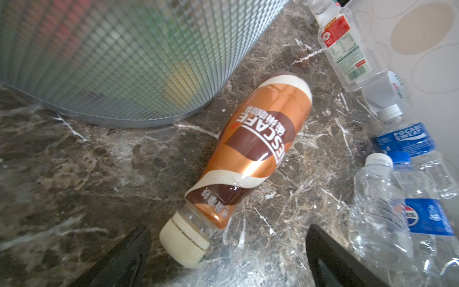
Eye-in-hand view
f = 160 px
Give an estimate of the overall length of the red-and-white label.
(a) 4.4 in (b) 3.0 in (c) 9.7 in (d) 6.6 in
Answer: a
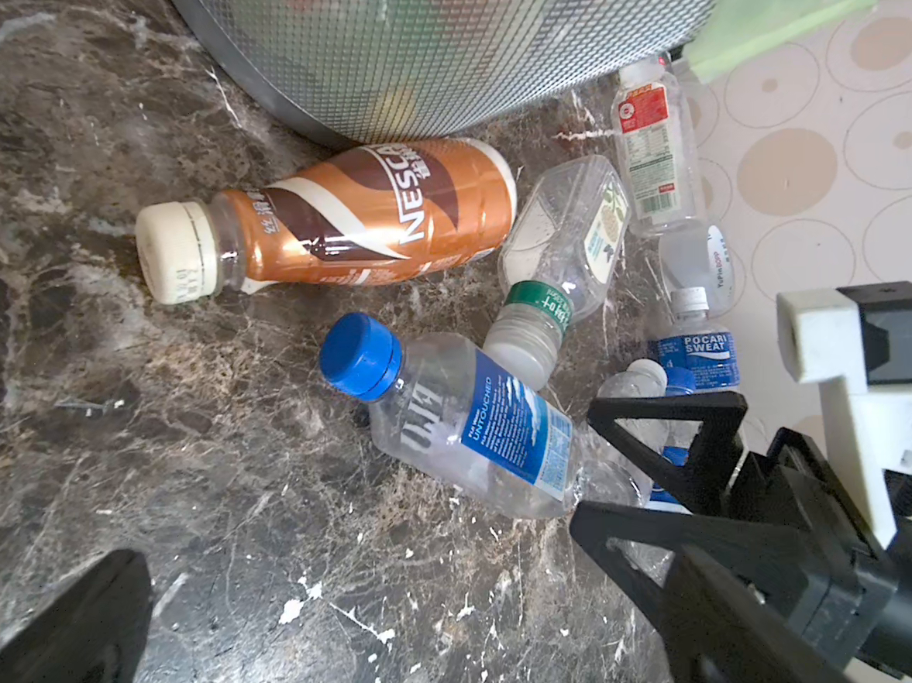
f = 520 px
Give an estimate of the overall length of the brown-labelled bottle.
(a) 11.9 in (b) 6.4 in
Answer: b
